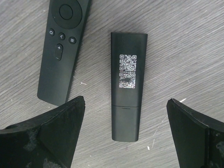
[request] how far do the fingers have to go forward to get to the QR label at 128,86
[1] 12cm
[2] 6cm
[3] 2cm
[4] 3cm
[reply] 4
